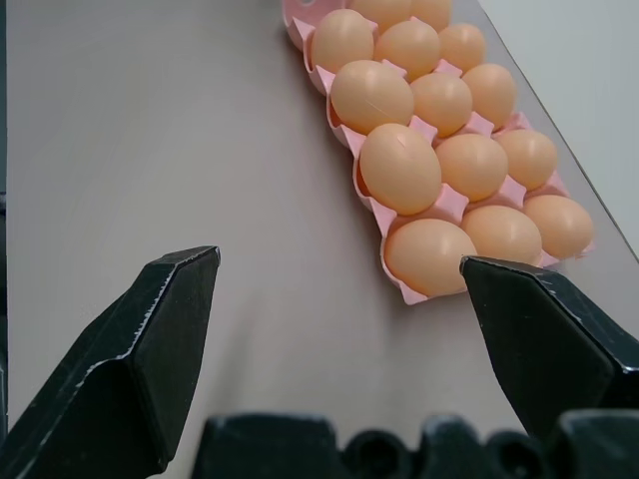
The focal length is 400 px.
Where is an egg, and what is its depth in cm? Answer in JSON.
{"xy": [424, 251], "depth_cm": 19.0}
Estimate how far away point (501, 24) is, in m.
0.367
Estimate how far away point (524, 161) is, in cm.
23.1
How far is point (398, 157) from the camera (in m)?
0.197
